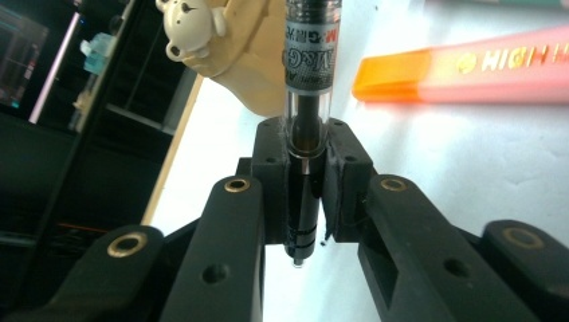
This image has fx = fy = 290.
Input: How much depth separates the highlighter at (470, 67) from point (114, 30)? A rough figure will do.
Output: 102cm.
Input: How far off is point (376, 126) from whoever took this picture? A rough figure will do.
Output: 16cm.
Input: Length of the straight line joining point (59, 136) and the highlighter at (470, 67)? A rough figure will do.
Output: 158cm.
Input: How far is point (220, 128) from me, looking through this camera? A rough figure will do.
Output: 30cm.
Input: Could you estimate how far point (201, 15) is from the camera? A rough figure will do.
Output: 15cm.
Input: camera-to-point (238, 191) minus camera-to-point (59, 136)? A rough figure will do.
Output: -121cm.
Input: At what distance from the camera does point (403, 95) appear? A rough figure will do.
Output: 14cm.
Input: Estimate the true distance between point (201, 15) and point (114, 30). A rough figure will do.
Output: 125cm.
